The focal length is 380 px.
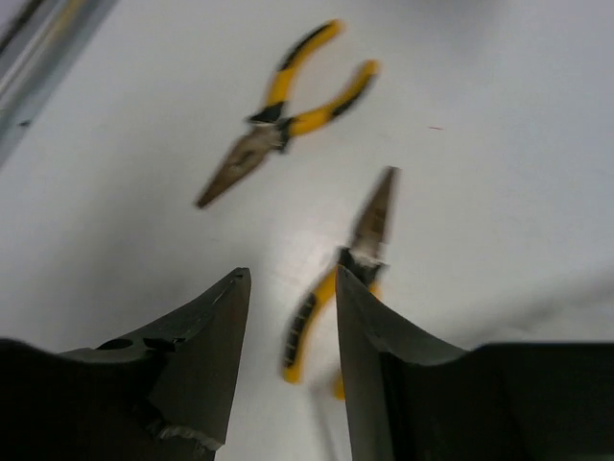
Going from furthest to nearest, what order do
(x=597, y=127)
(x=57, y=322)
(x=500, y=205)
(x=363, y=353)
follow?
(x=597, y=127) → (x=500, y=205) → (x=57, y=322) → (x=363, y=353)

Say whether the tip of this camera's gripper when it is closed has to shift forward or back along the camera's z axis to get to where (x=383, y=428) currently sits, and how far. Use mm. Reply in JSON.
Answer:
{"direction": "back", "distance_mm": 87}

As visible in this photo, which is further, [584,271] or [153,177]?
[584,271]

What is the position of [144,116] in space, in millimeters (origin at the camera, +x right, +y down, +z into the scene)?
(-109, -80, 249)

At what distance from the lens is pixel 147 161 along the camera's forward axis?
24.8cm

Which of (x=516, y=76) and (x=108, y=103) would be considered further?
(x=516, y=76)

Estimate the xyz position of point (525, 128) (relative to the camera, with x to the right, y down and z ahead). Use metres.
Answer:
(0.180, -0.089, 0.307)

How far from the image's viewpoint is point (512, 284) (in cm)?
29.6

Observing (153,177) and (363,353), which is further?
(153,177)

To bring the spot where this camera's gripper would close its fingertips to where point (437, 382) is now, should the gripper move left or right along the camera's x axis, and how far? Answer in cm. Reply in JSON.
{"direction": "right", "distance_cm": 2.1}

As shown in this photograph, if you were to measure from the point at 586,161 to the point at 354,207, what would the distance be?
0.700ft

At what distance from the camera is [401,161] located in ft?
0.930

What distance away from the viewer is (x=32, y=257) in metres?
0.231

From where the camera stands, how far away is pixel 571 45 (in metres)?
0.322

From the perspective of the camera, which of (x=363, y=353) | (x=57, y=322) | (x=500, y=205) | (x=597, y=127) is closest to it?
(x=363, y=353)

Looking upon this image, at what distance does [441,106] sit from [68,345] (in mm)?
312

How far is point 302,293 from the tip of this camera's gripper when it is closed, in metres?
0.116

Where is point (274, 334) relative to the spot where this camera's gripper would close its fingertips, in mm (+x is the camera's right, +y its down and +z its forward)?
(-16, 51, 108)

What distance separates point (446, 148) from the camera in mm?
292

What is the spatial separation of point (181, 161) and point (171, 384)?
21.3cm

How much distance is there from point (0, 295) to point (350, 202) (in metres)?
0.232

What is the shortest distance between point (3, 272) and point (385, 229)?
0.815ft

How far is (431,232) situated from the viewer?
28.5 cm

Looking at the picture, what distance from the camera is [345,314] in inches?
4.11

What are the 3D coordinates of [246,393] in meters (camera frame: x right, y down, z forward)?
(-0.041, 0.105, 0.251)

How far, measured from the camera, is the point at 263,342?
10.06 inches
